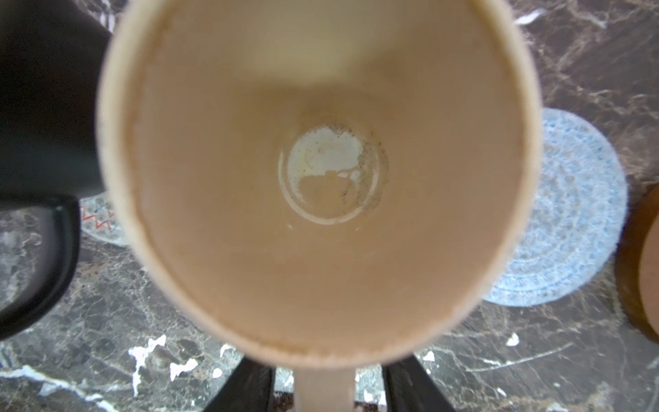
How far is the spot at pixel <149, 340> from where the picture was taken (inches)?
5.9 inches
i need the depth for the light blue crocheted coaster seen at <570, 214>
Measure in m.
0.130 metres
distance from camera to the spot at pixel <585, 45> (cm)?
12.9 centimetres
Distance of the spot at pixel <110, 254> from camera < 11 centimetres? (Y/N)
N
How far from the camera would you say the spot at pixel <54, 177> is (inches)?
3.0 inches
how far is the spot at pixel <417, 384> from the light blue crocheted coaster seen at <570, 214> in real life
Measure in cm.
13.8 centimetres
